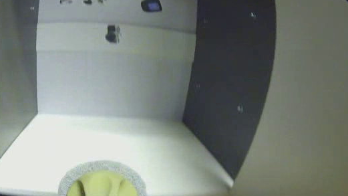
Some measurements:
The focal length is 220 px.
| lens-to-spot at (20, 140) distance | 29.5 centimetres |
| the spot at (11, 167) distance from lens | 22.1 centimetres |
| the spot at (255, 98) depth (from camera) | 29.7 centimetres |
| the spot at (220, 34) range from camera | 38.8 centimetres |
